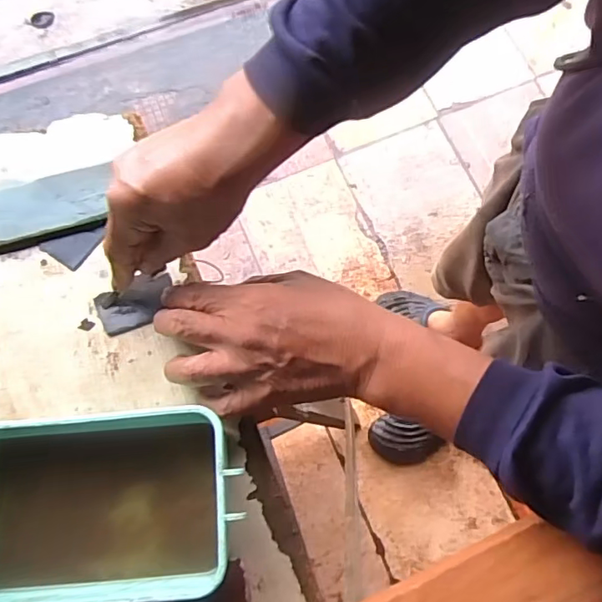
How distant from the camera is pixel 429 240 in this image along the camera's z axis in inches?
54.76

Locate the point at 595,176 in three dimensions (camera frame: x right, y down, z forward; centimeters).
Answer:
(16.2, -6.8, 29.1)

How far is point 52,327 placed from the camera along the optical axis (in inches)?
16.92

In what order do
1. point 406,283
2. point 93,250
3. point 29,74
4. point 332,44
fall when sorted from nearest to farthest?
point 332,44, point 93,250, point 406,283, point 29,74

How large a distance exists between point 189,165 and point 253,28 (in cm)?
156.6

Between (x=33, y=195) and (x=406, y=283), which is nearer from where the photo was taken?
(x=33, y=195)

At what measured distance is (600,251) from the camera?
317 millimetres

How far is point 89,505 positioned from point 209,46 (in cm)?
157.7

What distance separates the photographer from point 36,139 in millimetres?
480

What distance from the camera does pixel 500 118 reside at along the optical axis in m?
1.426

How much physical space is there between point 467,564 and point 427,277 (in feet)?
3.503

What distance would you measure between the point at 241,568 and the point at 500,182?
0.481 m

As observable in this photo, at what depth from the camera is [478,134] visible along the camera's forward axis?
1.432 metres

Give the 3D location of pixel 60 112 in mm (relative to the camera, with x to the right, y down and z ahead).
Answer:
(-691, -543, 1577)

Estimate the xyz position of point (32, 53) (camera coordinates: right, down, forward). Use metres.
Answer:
(-0.802, -0.739, 1.643)

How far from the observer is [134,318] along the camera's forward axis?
16.65 inches

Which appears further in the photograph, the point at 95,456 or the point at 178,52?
the point at 178,52

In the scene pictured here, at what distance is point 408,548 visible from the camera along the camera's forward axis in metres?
1.170

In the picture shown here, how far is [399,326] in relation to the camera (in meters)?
0.350

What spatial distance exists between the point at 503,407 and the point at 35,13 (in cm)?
193.0

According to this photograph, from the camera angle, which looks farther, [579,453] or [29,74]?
[29,74]

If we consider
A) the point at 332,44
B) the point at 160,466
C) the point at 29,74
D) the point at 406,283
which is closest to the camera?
the point at 332,44

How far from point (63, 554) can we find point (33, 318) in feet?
0.587
